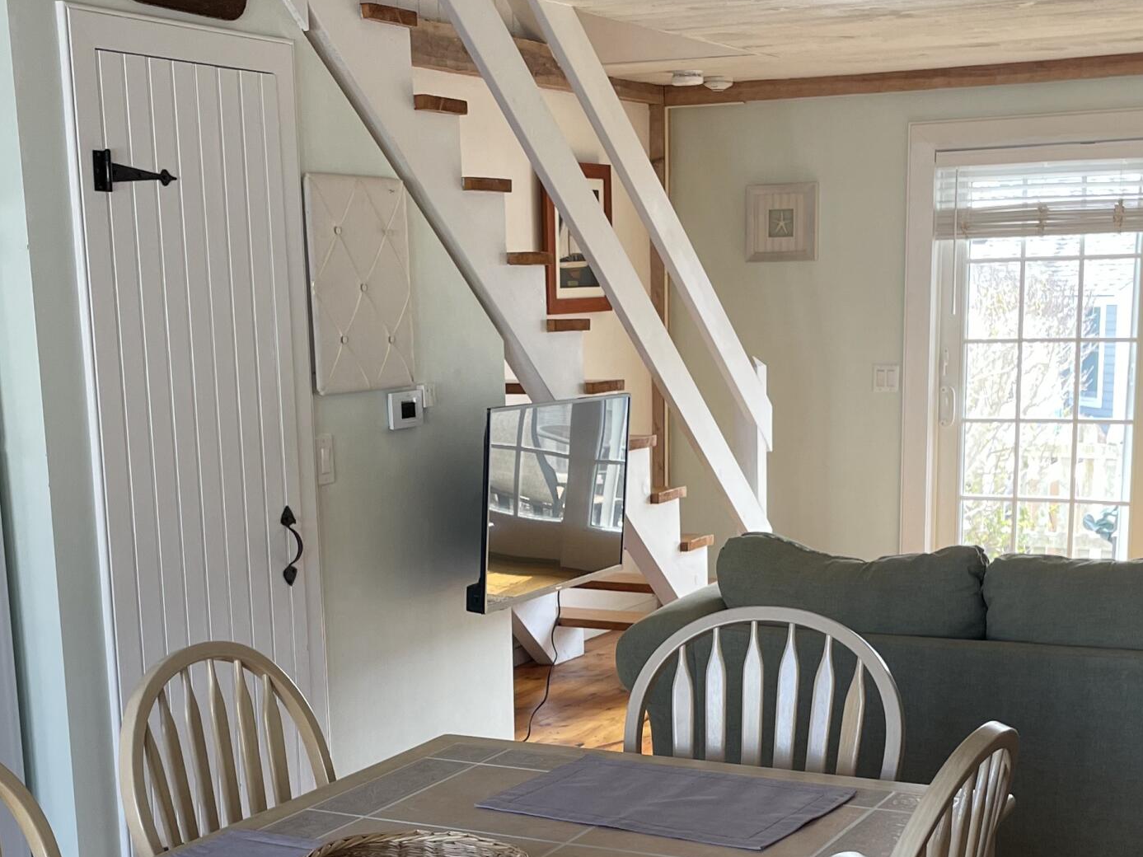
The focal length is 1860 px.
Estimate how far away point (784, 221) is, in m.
7.677
